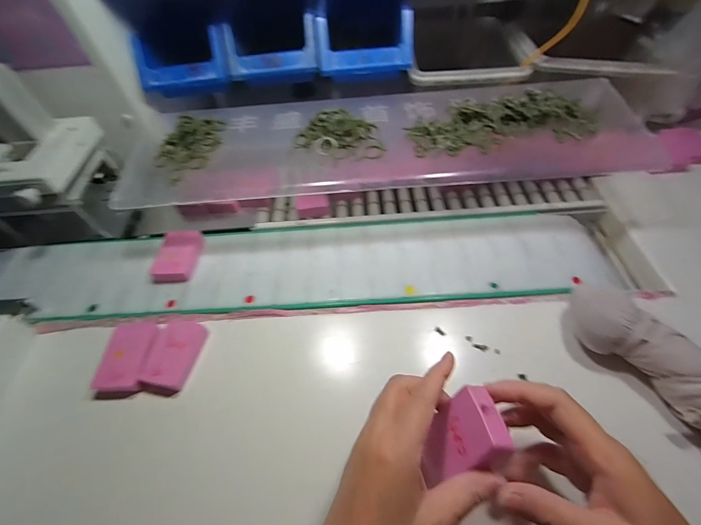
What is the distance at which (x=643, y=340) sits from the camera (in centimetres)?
28.5

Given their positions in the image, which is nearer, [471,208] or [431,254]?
[431,254]

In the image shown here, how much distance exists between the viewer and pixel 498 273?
378 mm

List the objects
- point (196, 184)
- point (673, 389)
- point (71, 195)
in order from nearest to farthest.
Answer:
point (673, 389), point (196, 184), point (71, 195)

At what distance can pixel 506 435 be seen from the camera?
205 mm

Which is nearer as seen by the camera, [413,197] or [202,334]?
[202,334]

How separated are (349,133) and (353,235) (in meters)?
0.125

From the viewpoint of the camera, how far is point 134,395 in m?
0.329

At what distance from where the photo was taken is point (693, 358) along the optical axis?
273 millimetres

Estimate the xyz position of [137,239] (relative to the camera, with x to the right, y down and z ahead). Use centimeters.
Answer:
(-30.2, -3.3, 45.6)

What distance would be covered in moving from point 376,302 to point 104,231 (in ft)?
1.293

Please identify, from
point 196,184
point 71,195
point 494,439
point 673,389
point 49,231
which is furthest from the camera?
point 49,231

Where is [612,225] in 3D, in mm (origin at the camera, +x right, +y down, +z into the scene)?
(350, -49, 428)

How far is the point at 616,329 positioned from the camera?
0.957 feet

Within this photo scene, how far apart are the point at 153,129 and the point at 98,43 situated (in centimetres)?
11.2

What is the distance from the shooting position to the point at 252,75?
440 mm

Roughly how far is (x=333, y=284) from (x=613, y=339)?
281 mm

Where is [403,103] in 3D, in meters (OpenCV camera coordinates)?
(0.071, -0.214, 0.432)

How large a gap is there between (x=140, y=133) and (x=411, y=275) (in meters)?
0.456

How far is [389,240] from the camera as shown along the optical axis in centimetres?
41.3

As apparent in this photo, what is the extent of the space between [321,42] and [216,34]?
0.453 feet

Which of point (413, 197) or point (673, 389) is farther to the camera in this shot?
point (413, 197)

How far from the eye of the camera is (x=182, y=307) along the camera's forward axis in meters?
0.379
